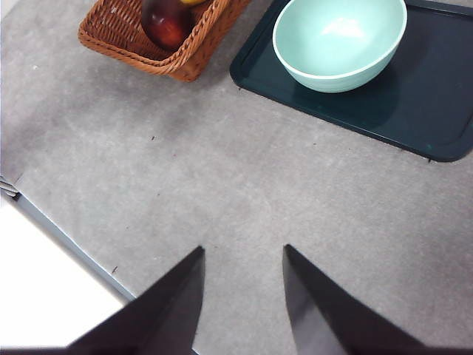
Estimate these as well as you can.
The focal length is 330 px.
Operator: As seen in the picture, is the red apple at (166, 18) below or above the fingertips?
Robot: Above.
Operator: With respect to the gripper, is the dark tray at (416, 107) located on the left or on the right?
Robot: Right.
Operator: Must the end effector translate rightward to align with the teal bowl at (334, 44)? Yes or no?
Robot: Yes.
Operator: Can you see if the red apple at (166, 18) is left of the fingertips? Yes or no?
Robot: Yes.
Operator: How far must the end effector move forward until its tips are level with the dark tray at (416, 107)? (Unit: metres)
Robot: 0.214 metres.
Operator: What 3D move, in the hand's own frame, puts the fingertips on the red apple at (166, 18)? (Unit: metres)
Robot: Left by 0.091 metres, up by 0.103 metres, forward by 0.339 metres.
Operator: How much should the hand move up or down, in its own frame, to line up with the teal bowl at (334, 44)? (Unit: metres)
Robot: Up by 0.074 metres.
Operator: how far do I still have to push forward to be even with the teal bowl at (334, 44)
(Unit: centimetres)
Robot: 29.2 centimetres.
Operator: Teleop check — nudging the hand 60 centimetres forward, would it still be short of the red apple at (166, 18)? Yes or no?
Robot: No.
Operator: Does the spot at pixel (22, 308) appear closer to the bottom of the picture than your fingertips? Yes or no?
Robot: Yes.
